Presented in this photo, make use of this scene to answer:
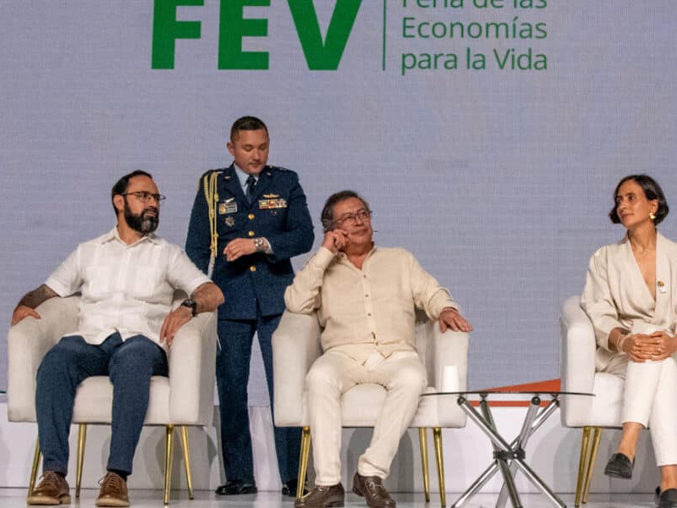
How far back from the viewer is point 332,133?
6.15 metres

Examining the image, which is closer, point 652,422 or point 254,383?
point 652,422

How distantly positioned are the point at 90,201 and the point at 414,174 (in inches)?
62.5

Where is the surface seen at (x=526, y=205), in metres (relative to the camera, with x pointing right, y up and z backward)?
(0.91, 0.24, -6.07)

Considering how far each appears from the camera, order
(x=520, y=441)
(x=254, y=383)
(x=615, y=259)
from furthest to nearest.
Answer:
(x=254, y=383), (x=615, y=259), (x=520, y=441)

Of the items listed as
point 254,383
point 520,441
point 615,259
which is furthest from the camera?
point 254,383

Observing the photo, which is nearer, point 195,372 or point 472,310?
point 195,372

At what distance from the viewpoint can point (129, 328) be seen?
15.9ft

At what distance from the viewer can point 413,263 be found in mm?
4960

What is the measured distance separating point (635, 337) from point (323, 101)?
2277mm

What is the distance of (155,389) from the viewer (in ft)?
15.1

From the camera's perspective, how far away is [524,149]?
20.0 feet

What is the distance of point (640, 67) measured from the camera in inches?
239

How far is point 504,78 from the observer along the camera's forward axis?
6116 mm

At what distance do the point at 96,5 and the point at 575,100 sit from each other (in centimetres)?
241

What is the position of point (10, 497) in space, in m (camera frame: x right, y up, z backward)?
(-1.27, -0.94, -4.87)

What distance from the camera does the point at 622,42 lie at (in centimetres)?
606

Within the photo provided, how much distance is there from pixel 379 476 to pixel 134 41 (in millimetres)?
2853

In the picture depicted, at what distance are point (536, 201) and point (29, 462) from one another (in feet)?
8.66

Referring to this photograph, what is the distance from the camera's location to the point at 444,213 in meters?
6.10

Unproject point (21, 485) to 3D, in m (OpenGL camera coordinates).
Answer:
(-1.34, -0.98, -5.34)

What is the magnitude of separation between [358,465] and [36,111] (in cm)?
260

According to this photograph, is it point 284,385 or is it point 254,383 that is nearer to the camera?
point 284,385
